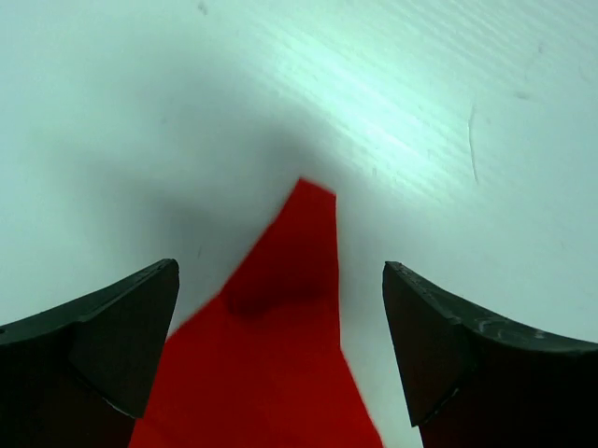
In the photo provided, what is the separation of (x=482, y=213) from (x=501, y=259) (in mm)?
31

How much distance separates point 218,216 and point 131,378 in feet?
0.356

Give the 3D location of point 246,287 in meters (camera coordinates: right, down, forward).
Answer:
(-0.027, 0.035, 0.215)

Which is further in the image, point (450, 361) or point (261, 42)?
point (261, 42)

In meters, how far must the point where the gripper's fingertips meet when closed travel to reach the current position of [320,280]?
0.068

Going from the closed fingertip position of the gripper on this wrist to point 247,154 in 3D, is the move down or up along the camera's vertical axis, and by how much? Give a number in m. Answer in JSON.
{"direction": "up", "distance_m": 0.056}

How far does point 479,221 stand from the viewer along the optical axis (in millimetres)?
201

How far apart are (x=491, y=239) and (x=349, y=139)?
3.84 inches

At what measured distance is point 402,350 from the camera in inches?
4.80

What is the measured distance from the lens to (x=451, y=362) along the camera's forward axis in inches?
3.29

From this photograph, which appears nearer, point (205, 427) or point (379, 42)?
point (379, 42)

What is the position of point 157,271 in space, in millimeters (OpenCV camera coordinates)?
(-47, 15, 129)

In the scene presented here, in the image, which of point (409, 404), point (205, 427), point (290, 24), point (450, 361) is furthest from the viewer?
point (205, 427)

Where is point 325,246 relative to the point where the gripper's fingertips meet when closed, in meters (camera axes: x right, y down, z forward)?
(0.024, -0.006, 0.057)

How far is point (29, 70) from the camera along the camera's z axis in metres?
0.187

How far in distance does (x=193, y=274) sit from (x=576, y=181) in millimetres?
217

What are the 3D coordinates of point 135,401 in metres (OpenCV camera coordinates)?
(-0.048, 0.054, 0.112)

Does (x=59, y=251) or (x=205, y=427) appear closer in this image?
(x=59, y=251)

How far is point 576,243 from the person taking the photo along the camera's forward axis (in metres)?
0.202

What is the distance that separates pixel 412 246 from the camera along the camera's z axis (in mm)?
206

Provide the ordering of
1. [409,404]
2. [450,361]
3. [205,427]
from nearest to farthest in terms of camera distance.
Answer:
[450,361] → [409,404] → [205,427]

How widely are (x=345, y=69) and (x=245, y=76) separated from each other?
5.0cm

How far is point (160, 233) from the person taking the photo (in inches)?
8.18

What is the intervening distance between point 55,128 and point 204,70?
0.285ft

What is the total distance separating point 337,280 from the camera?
0.696 ft

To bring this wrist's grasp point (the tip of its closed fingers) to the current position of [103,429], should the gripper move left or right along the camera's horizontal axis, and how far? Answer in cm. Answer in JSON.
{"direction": "left", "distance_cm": 4.3}

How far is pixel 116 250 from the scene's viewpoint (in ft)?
0.693
